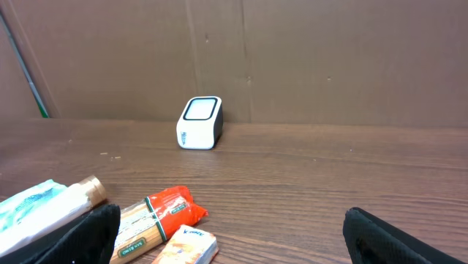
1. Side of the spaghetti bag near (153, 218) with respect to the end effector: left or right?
That's left.
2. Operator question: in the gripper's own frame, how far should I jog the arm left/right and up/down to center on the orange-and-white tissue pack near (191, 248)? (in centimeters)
Go 4.7 cm to the left and 16.4 cm down.
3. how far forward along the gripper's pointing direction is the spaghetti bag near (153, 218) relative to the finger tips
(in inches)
Roughly 6.5 in ahead of the tips.
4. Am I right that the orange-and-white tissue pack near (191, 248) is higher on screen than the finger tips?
No.
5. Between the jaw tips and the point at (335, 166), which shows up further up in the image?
In the image, the point at (335, 166) appears further up.
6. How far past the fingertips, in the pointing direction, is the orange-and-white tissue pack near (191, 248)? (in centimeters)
Around 11.8 cm forward.
